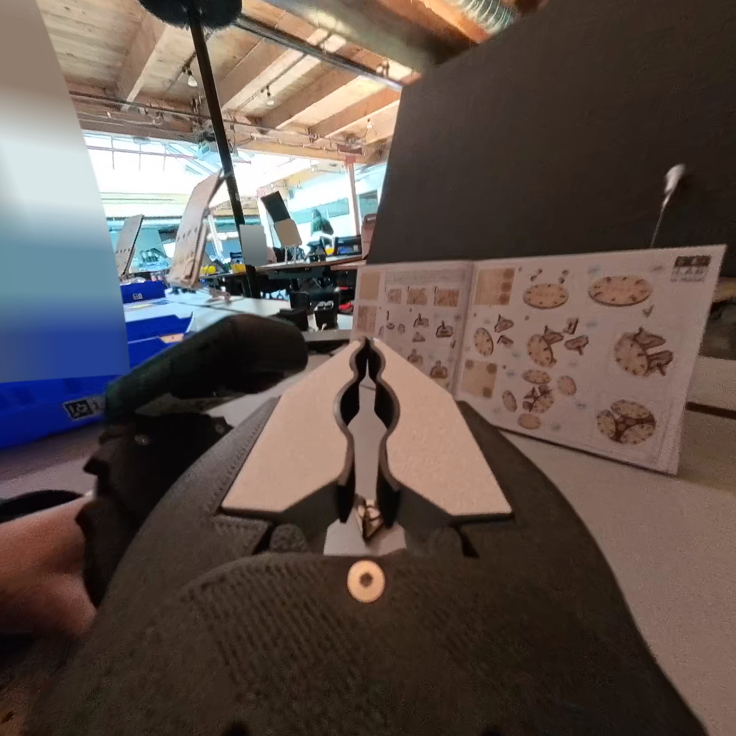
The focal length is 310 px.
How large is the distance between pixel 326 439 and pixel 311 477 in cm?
1.2

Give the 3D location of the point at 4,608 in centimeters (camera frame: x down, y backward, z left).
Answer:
(10.5, -13.4, 15.8)

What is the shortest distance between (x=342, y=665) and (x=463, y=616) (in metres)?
0.018

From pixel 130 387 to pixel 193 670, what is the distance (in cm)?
14.2

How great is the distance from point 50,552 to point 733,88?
0.510 meters

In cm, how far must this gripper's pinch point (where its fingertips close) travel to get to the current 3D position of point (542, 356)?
21.0

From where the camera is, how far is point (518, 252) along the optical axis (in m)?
0.321

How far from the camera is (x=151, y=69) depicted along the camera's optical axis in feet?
13.388

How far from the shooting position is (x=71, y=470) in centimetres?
32.6

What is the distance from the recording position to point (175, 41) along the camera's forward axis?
3.550m

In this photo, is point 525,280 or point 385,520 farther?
point 525,280

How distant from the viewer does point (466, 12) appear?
2.633 metres

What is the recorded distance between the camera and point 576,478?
24.3 cm

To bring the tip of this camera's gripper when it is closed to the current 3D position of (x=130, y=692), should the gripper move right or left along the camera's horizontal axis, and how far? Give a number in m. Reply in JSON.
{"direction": "left", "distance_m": 0.030}

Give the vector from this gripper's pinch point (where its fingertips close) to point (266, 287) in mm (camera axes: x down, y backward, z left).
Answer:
(-888, -3302, 1130)

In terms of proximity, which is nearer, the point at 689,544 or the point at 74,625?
the point at 74,625

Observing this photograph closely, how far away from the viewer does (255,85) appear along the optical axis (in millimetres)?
4462

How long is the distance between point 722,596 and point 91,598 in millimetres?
288

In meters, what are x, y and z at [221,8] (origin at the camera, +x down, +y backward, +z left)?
(-1.506, -1.294, 0.614)

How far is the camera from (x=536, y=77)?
320mm

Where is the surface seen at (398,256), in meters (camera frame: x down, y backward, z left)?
(-0.157, -0.435, -0.042)

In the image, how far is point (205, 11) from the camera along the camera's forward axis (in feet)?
4.223

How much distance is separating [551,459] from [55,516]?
0.333 metres

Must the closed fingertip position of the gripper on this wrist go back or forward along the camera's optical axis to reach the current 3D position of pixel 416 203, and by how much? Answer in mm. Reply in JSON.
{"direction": "forward", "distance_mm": 265}

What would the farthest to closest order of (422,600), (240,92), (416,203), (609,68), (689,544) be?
(240,92) → (416,203) → (609,68) → (689,544) → (422,600)

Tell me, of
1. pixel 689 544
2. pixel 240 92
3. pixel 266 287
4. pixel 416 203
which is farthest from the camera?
pixel 240 92

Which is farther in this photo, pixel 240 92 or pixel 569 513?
pixel 240 92
